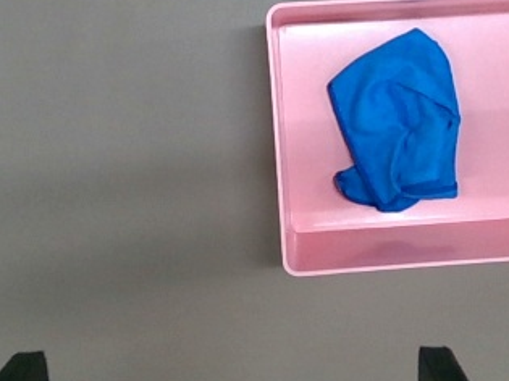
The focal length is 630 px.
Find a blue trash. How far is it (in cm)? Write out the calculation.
Pixel: (396, 120)
Edges: (388, 41), (402, 210)
Span in pixels = √((402 - 388)² + (210 - 41)²) = 170 px
Physical span ≈ 16.8 cm
Distance = focal length × physical span / span in pixels = 630 × 16.8 / 170 = 62.3 cm
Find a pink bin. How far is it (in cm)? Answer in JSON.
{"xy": [448, 251], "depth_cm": 59.2}
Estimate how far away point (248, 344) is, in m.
0.67
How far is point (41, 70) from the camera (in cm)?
63.1
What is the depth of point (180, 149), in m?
0.64
